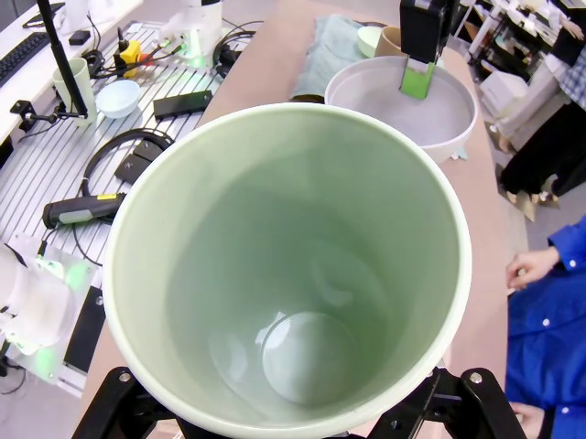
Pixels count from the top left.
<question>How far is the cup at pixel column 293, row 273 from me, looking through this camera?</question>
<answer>Approximately 163 millimetres</answer>
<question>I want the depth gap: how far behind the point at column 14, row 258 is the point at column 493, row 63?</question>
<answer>Approximately 2085 millimetres</answer>
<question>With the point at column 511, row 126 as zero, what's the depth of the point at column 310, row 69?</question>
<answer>Approximately -1338 millimetres</answer>
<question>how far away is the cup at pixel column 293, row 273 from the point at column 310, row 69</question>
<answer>Approximately 580 millimetres</answer>
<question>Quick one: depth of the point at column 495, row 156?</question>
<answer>Approximately 2020 millimetres</answer>
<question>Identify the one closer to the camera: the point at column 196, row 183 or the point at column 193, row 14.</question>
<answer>The point at column 196, row 183</answer>
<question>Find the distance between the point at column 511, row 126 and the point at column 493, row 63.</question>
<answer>Approximately 954 millimetres</answer>
